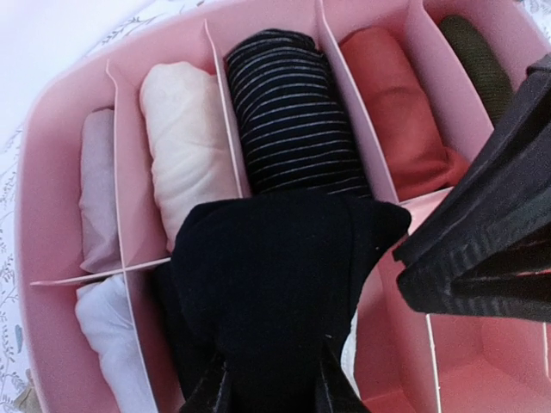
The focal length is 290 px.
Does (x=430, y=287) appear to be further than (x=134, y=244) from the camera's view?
No

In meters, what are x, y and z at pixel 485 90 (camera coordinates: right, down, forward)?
(0.114, -0.060, 0.122)

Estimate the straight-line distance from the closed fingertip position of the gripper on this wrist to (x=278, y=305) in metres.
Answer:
0.034

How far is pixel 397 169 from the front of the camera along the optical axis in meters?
0.129

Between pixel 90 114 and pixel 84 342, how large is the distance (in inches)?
5.31

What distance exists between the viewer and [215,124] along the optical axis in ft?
0.454

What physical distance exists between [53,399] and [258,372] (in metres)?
0.121

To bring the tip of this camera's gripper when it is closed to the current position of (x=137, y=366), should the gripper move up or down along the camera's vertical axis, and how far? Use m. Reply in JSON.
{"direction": "down", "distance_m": 0.027}

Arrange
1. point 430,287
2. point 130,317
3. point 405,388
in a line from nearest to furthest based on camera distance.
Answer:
point 430,287 < point 130,317 < point 405,388

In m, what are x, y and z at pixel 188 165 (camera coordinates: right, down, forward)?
(-0.040, -0.017, 0.134)

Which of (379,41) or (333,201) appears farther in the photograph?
(379,41)

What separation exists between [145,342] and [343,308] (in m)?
0.087

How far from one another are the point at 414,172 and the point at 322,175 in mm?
45

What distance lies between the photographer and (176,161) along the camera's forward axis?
0.443 ft

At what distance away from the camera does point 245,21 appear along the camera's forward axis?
0.132m

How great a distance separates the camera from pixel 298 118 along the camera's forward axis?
130 mm

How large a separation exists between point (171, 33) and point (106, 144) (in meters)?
0.072

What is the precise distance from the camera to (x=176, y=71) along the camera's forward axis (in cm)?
13.8

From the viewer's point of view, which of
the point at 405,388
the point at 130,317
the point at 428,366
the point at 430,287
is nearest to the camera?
the point at 430,287

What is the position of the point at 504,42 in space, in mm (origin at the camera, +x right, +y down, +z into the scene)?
(145, -100, 125)

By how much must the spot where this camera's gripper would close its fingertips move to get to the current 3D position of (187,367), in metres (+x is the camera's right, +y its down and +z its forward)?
(-0.037, 0.020, 0.016)

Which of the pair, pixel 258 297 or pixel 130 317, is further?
pixel 130 317

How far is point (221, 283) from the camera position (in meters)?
0.076

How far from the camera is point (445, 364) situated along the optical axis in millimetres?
145

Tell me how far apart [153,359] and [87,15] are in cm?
31.1

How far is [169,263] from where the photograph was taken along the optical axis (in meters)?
0.117

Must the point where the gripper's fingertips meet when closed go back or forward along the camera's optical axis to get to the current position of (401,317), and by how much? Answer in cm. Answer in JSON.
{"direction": "forward", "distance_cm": 3.8}
